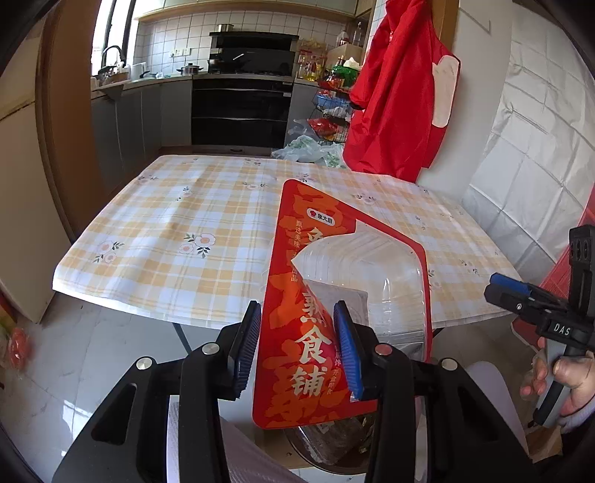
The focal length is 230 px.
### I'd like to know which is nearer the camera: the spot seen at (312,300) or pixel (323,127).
the spot seen at (312,300)

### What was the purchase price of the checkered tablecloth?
Cannot be determined from the photo

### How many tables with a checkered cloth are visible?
One

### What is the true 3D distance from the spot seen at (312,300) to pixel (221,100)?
roughly 213.9 centimeters

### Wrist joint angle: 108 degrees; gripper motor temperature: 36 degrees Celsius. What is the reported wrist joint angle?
108 degrees

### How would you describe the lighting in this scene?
The room is lit well enough for its contents to be seen clearly.

